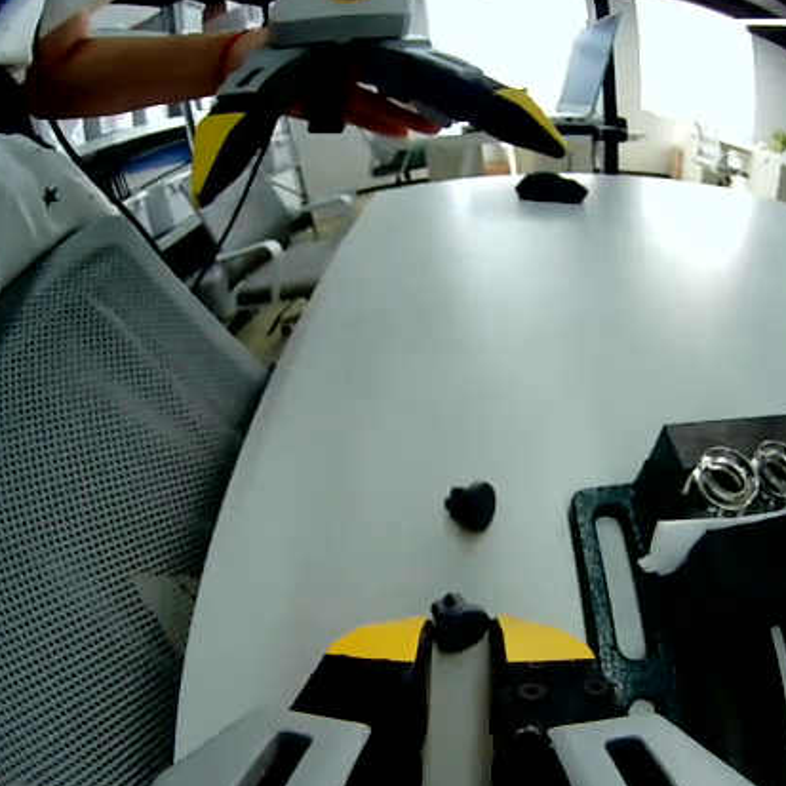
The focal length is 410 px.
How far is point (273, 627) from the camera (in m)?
0.131
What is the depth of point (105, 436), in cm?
14.9
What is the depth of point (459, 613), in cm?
11.6
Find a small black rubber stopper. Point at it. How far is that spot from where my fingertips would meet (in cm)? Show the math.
Where the fingertips would meet: pixel (463, 616), depth ≈ 12.5 cm
Small black rubber stopper: pixel (472, 505), depth ≈ 14.8 cm
Forward = object depth − fingertip depth = 14.8 − 12.5 = 2.3 cm
Right of the fingertips ≈ 0.4 cm
Down from the fingertips ≈ -3.4 cm
Distance = √(forward² + right² + down²) = √(2.3² + 0.4² + (-3.4)²) = 4.1 cm
